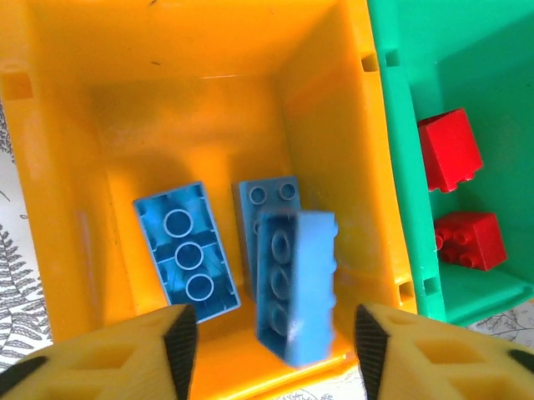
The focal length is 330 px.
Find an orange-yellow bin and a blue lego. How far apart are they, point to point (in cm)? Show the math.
Orange-yellow bin: at (136, 99), depth ≈ 16.4 cm
Blue lego: at (180, 232), depth ≈ 14.4 cm
Offset across the image ≈ 7.1 cm
Depth offset = 16.4 − 14.4 = 2.0 cm
Total distance = √(offset across the image² + depth offset²) = √(7.1² + 2.0²) = 7.4 cm
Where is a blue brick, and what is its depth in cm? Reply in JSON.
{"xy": [254, 196], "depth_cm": 16.5}
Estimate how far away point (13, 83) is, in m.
0.084
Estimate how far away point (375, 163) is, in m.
0.122
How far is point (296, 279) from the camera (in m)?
0.131
